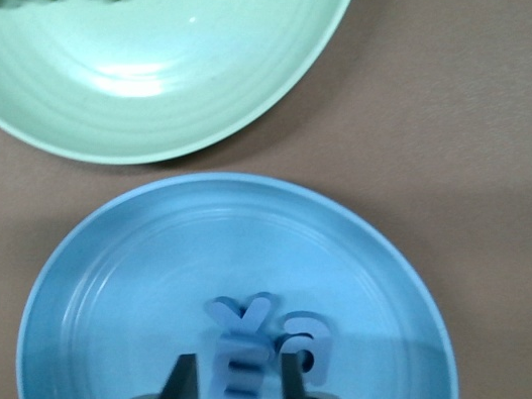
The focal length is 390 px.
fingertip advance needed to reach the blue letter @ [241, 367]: 0.023 m
